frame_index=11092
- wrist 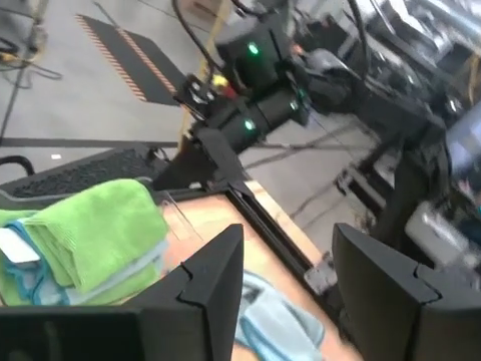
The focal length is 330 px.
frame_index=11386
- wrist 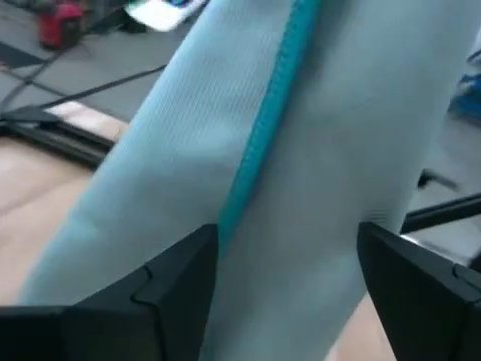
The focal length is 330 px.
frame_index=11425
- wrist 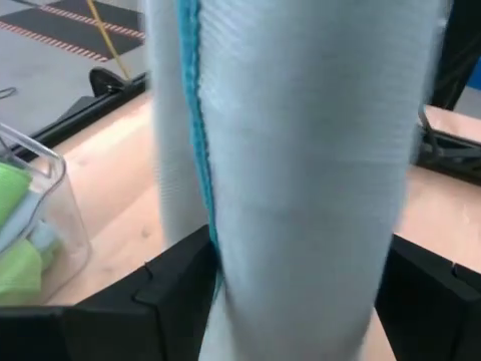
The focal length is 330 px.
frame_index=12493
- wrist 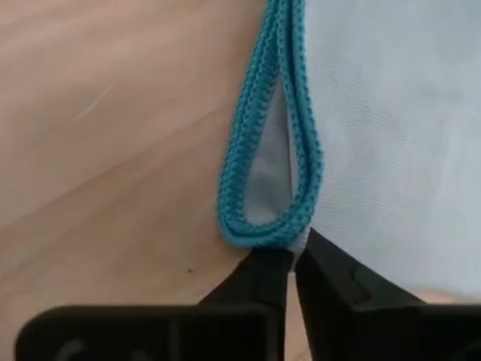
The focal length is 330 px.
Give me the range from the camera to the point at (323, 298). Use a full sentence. The camera's distance to the point at (323, 298) comes out to 0.069 meters.
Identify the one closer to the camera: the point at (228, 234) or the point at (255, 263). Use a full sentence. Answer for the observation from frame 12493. Depth-wise, of the point at (228, 234) and the point at (255, 263), the nearer is the point at (255, 263).
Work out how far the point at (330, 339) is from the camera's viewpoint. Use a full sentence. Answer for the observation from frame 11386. From where the picture was taken, the point at (330, 339) is about 0.112 meters away.
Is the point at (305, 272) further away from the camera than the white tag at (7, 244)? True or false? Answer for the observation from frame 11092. true
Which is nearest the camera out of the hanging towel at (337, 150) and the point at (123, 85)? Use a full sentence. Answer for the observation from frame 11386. For the hanging towel at (337, 150) versus the point at (123, 85), closer to the camera is the hanging towel at (337, 150).
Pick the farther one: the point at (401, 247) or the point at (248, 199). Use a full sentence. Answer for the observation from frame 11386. Ranking the point at (401, 247) and the point at (248, 199) by depth, the farther comes out as the point at (248, 199).
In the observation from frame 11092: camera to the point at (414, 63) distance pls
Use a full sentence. The camera depth at the point at (414, 63) is 4.088 meters.
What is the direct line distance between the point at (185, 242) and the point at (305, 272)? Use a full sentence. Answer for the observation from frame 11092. A string stretched from the point at (185, 242) to the point at (305, 272) would measure 0.302 meters.
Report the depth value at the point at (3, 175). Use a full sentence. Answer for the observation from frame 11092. Seen from the camera, the point at (3, 175) lies at a depth of 1.358 meters.
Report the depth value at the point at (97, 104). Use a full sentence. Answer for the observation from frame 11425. The point at (97, 104) appears at a camera distance of 0.502 meters.
